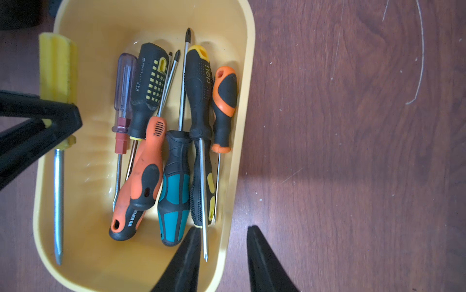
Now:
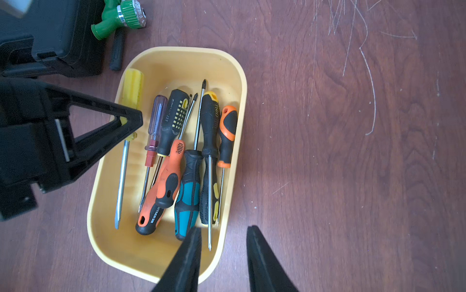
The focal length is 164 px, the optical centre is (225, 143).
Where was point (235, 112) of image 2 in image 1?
[234, 75]
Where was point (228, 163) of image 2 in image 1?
[227, 146]
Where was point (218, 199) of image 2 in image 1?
[213, 194]
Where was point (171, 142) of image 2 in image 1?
[147, 121]
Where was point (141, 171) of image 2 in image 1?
[111, 160]
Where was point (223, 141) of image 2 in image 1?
[218, 117]
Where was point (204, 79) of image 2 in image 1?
[188, 28]
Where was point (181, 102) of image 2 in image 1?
[157, 63]
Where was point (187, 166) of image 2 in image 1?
[170, 152]
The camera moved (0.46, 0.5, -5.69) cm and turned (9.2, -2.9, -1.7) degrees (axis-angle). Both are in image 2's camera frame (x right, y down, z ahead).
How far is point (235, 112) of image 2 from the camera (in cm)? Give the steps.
Same point in image 1: (234, 75)
Lens distortion: small
Without the rotation = (234, 75) rotated by (-9.2, 2.9, 1.7) degrees = (243, 104)
Parallax in x = 243 − 235 = 8 px, too small to triangulate
Depth ≈ 22.0 cm
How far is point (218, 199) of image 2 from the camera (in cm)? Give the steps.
Same point in image 1: (213, 194)
Lens distortion: small
Without the rotation = (213, 194) rotated by (-9.2, 2.9, 1.7) degrees = (219, 224)
Parallax in y = 224 − 199 = 25 px
Pixels from centre = 224 − 143 = 81 px
Depth = (focal length × move down − pixels from centre × move ahead) / parallax = (164 × 0.5 − 81 × (-5.69)) / 25 = (82 − (-460.89)) / 25 = 542.89 / 25 = 21.7 cm
